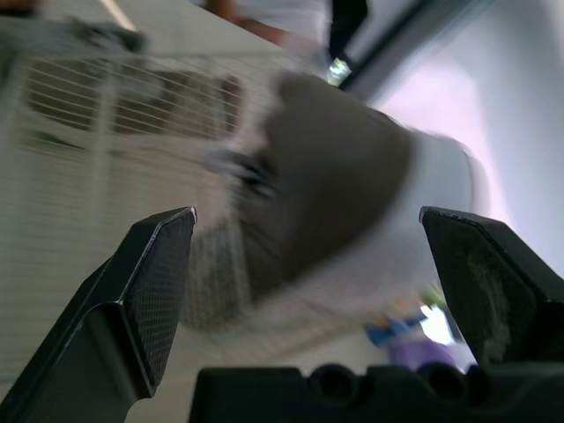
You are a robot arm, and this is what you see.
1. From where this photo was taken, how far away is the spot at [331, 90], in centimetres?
Maybe 16.2cm.
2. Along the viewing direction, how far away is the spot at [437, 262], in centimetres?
9.6cm from the camera.
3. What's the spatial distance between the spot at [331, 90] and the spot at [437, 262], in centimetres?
Roughly 10.0cm.
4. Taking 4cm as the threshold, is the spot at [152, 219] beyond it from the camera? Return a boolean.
true
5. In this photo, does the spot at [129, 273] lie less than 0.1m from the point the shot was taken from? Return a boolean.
true
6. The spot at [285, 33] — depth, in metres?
It's roughly 0.924m from the lens.
